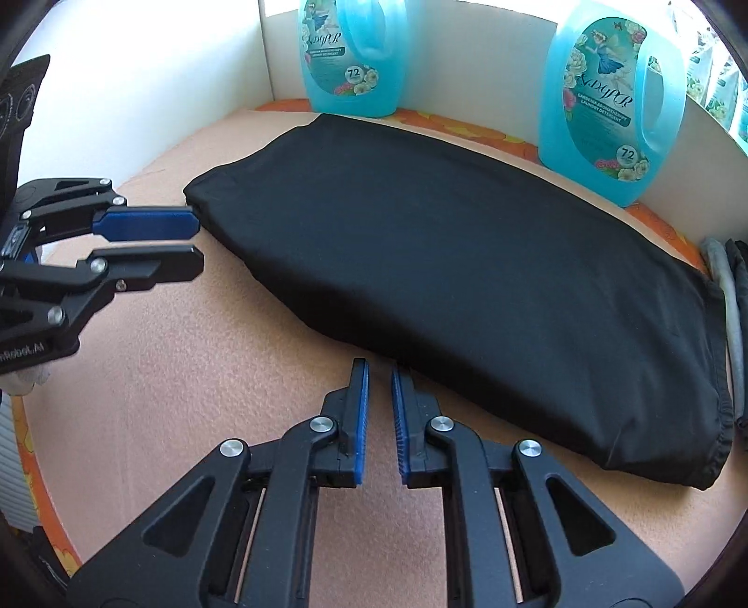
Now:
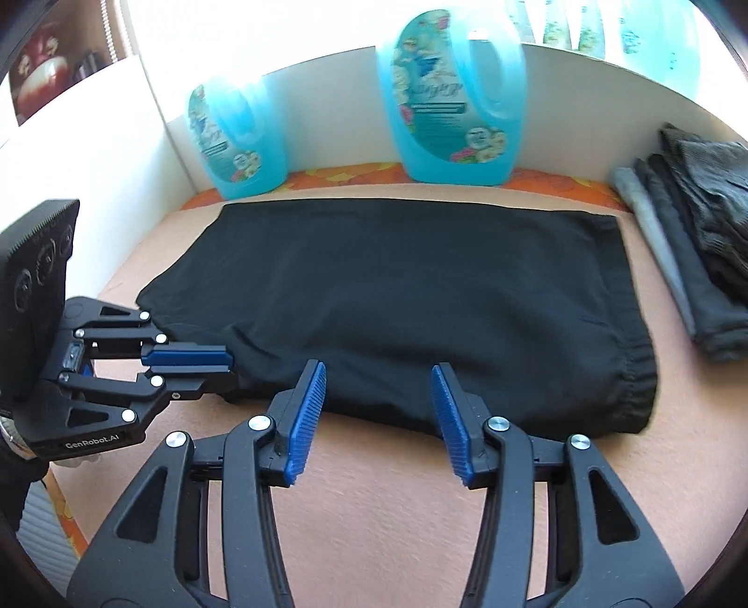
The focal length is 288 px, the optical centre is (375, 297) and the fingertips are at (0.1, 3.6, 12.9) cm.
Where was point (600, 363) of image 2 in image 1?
[711, 421]
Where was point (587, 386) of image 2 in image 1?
[698, 438]
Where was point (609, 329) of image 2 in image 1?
[714, 390]
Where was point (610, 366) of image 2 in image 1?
[715, 426]
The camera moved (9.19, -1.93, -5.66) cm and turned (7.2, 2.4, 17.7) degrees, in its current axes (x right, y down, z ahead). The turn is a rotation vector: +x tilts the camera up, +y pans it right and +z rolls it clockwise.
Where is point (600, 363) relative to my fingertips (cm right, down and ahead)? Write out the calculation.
Same point in image 1: (711, 421)
Lens distortion: too large to triangulate
Estimated depth ≈ 12.4 cm
Right of the camera ≈ 12.9 cm
Down from the camera ≈ 3.8 cm
From the fingertips = (right, down, depth) - fingertips = (12.9, 3.8, 12.4) - (0.1, 3.6, 12.9) = (12.8, 0.2, -0.5) cm
Between the fingers? no
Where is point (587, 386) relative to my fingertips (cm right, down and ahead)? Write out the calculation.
Same point in image 1: (698, 438)
Lens distortion: too large to triangulate
Estimated depth ≈ 12.1 cm
Right of the camera ≈ 11.7 cm
Down from the camera ≈ 4.9 cm
From the fingertips = (right, down, depth) - fingertips = (11.7, 4.9, 12.1) - (0.1, 3.6, 12.9) = (11.6, 1.3, -0.8) cm
Between the fingers? no
